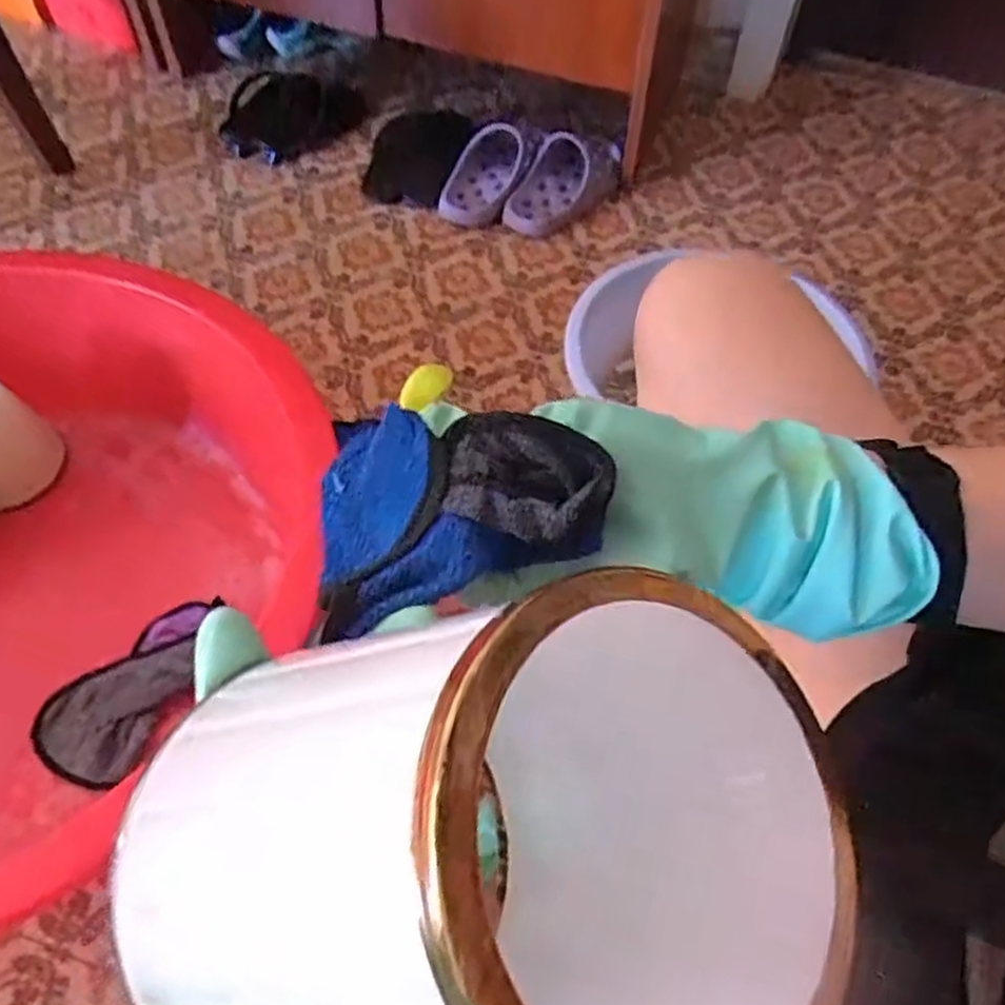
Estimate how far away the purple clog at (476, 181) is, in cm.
121.7
